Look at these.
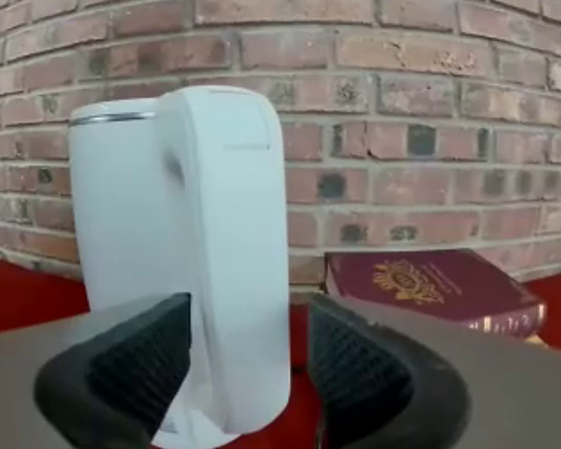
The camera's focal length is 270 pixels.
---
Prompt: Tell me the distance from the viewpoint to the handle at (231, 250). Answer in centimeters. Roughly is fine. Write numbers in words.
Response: Ten centimetres

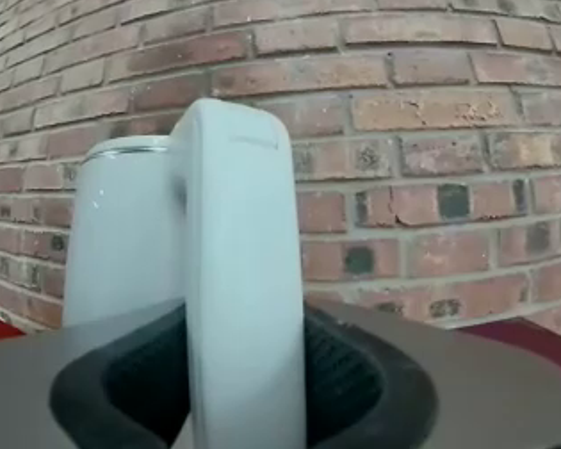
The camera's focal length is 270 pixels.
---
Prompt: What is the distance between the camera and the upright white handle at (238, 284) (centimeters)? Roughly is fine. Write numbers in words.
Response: Nine centimetres

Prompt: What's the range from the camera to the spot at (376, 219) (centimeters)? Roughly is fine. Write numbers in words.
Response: Thirty-one centimetres

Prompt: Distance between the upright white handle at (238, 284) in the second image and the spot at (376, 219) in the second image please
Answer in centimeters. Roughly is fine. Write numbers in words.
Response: Twenty-five centimetres

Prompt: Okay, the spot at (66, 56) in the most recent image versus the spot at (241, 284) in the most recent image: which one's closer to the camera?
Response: The spot at (241, 284) in the most recent image

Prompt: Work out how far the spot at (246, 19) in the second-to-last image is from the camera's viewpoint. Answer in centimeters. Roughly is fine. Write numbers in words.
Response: Twenty-seven centimetres

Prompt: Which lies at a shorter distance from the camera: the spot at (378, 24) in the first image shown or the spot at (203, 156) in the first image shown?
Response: The spot at (203, 156) in the first image shown

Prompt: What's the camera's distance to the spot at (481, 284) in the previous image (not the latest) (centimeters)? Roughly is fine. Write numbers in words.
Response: Twenty-eight centimetres

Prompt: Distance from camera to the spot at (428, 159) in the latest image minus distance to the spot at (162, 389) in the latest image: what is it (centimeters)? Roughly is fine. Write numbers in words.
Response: Twenty-two centimetres

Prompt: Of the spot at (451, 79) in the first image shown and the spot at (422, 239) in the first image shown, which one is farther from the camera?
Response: The spot at (422, 239) in the first image shown

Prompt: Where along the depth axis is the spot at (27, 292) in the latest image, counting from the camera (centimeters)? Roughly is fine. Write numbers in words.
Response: Thirty-seven centimetres

